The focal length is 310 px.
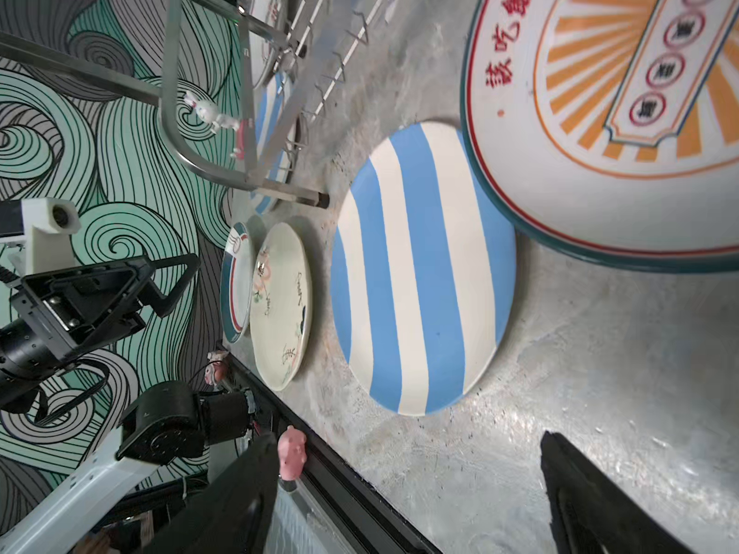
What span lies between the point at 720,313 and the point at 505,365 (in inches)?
3.74

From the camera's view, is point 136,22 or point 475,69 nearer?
point 475,69

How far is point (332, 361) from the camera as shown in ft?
1.110

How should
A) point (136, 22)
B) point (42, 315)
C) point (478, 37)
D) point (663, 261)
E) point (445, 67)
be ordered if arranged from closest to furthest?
point (663, 261)
point (478, 37)
point (445, 67)
point (42, 315)
point (136, 22)

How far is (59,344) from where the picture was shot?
11.13 inches

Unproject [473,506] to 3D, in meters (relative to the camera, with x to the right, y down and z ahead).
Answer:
(0.064, 0.131, 0.186)

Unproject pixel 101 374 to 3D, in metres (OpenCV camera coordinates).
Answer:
(-0.512, 0.177, 0.681)

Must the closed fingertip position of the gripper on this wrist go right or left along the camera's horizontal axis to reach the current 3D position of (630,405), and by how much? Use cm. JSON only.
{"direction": "right", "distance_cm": 10.2}

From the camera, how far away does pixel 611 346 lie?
0.129m

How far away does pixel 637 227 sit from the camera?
0.397 ft

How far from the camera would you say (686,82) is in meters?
0.110

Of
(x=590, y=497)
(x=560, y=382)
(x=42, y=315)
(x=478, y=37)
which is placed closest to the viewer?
(x=590, y=497)

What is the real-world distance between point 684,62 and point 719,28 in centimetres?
1.3

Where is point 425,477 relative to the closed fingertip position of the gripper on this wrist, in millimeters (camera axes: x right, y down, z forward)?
(30, 84, 126)

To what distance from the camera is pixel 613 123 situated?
131 millimetres

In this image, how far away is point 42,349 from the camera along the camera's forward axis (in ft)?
1.027

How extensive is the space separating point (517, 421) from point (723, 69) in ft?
0.561

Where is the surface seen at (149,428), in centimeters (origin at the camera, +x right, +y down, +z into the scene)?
(-25.5, 16.7, 40.7)

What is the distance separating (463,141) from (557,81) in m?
0.055

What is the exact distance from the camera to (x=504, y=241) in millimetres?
170

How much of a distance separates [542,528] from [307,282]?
10.93 inches

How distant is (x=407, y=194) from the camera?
0.811ft

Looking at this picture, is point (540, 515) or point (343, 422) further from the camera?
point (343, 422)

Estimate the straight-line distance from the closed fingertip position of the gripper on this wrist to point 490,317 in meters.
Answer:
0.107

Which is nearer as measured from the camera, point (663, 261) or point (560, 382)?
point (663, 261)

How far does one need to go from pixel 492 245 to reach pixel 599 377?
84 mm

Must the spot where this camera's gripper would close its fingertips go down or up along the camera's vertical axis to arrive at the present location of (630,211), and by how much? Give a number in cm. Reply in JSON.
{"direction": "up", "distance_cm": 7.7}
